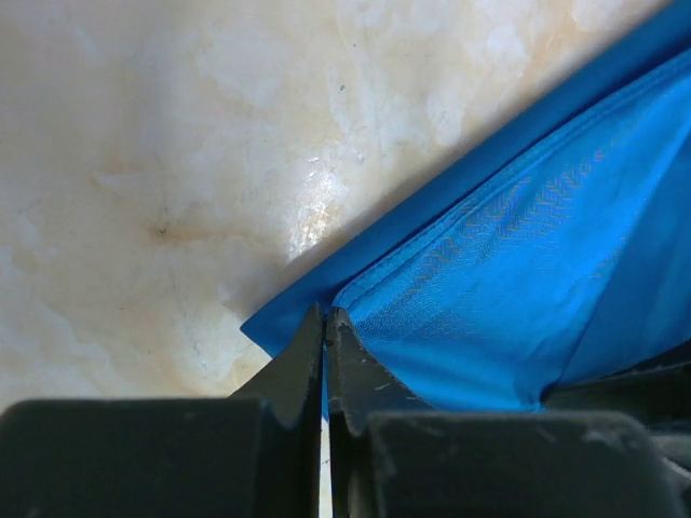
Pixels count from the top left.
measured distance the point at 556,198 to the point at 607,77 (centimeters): 5.2
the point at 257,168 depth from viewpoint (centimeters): 14.5
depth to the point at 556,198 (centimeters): 20.2
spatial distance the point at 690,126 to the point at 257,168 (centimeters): 21.0
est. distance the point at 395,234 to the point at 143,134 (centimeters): 9.2
